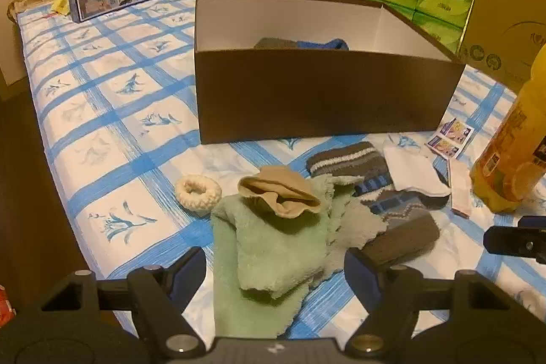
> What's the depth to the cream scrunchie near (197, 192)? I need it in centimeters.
~31.0 cm
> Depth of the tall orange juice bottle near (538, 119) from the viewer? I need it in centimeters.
~24.3 cm
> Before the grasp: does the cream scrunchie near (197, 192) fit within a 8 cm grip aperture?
yes
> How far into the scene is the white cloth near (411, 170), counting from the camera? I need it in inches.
~12.8 in
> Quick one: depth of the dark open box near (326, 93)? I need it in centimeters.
~34.3 cm
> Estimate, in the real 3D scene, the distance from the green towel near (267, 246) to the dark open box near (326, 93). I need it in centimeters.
~19.3 cm
